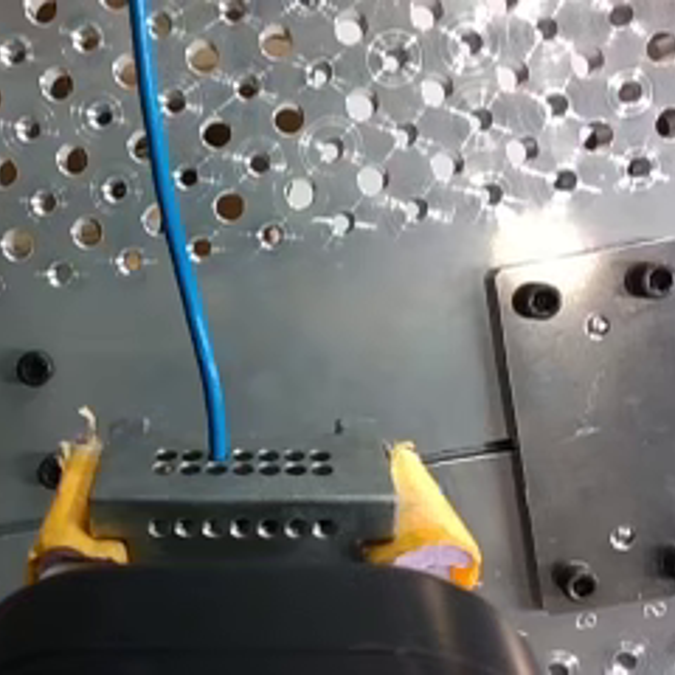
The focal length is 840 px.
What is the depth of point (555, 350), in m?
0.231
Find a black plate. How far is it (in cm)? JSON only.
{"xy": [606, 423], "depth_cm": 23.4}
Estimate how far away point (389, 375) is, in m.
0.238
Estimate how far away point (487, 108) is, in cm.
22.8
